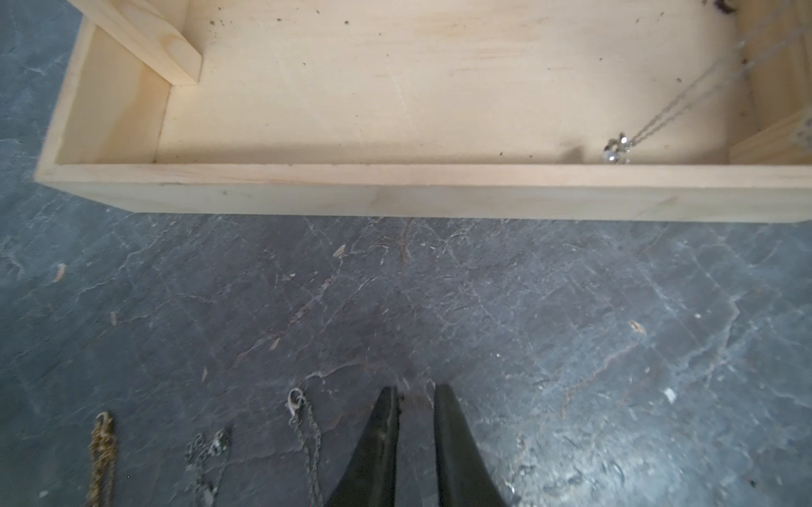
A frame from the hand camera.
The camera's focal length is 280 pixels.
Query: how much further forward from the gripper tips to the pendant at 617,148
Result: Looks like 7.2 cm.
Query: Which direction, left or right, aligns the end effector with the pendant at 617,148?
Result: Right, that's it.
